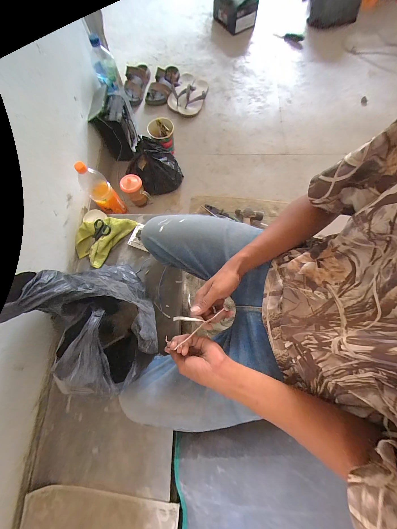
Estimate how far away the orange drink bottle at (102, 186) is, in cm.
68.6
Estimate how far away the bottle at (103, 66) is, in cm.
68.7
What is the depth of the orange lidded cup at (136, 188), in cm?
75.3
